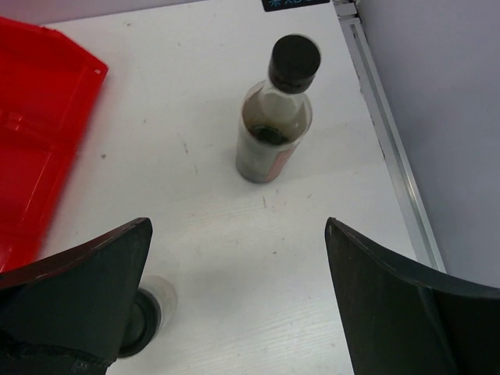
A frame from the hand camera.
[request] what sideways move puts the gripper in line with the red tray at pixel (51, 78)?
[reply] 27.9 centimetres left, more or less.
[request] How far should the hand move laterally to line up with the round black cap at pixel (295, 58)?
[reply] 3.4 centimetres right.
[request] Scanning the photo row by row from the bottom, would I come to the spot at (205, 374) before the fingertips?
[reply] Yes.
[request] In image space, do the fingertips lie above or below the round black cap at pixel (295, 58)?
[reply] The fingertips appear below the round black cap at pixel (295, 58) in the picture.
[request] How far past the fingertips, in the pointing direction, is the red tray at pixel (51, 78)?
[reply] About 31.3 centimetres along the axis.
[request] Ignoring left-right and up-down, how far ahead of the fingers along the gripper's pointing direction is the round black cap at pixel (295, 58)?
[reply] 10.2 centimetres more.
